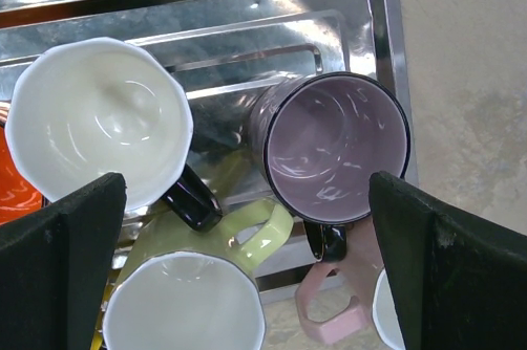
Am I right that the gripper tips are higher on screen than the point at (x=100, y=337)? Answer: yes
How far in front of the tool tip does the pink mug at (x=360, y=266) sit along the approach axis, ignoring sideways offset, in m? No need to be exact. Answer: about 0.01m
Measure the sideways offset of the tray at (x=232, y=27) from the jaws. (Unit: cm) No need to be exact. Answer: 1cm left
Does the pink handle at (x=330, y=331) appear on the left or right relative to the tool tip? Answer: right
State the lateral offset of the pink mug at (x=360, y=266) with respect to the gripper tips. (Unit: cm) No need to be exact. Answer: 7cm right
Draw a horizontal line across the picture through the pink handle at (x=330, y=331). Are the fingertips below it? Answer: no
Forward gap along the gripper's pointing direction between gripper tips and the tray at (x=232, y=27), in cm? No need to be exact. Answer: about 17cm
